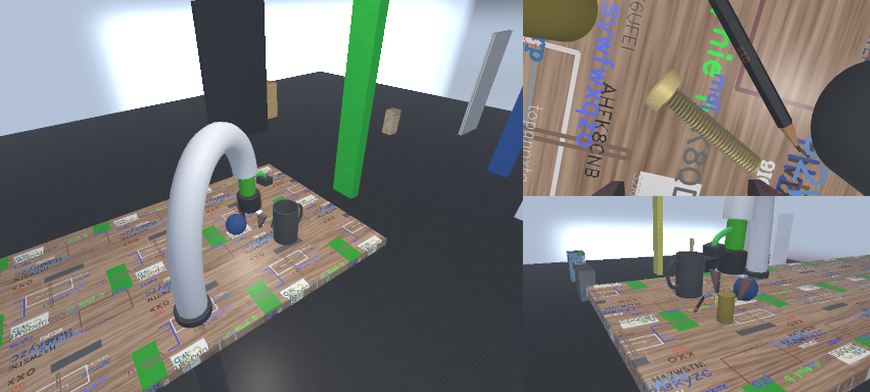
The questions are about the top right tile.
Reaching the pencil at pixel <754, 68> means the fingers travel 0.04 m to the right, 0.06 m up and 0.01 m forward.
